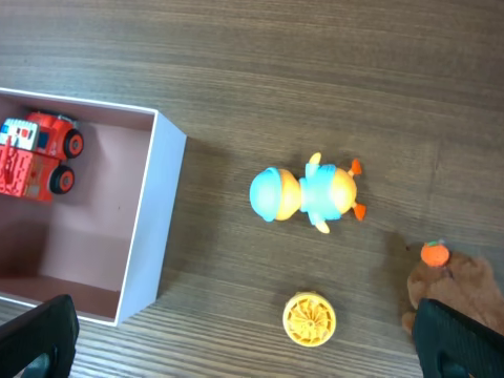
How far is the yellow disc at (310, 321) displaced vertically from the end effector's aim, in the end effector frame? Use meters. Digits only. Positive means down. +0.186
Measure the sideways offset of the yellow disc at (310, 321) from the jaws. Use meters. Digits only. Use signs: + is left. -0.060
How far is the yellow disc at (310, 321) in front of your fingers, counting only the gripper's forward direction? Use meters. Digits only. 0.177
